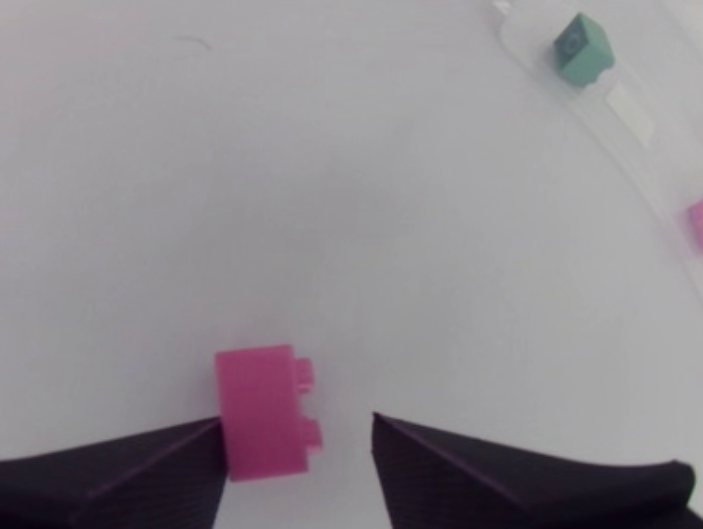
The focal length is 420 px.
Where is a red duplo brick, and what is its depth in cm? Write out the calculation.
Location: (265, 414)
Edges: (261, 348), (276, 475)
Span in pixels = √((276 - 261)² + (475 - 348)²) = 128 px
Actual span ≈ 3.6 cm
Distance = focal length · actual span / span in pixels = 420 · 3.6 / 128 = 11.8 cm
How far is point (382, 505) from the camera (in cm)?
12.6
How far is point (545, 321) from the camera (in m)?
0.147
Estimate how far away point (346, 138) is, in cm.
15.0
